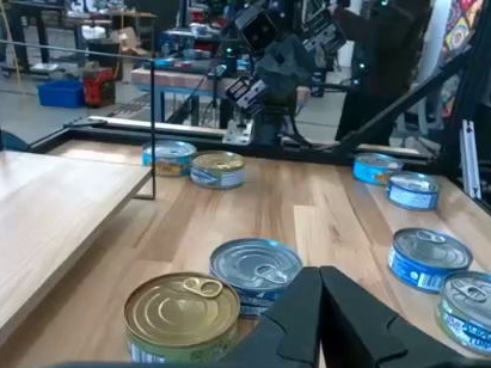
If air were blown at the blue-labelled albacore tuna tin @ (429, 255) from the photo's middle outward, which way would the blue-labelled albacore tuna tin @ (429, 255) be pushed, left or right?
right
Taking min over x of the image's centre point and the blue-labelled albacore tuna tin @ (429, 255), which would be picked, the object or the centre?
the centre
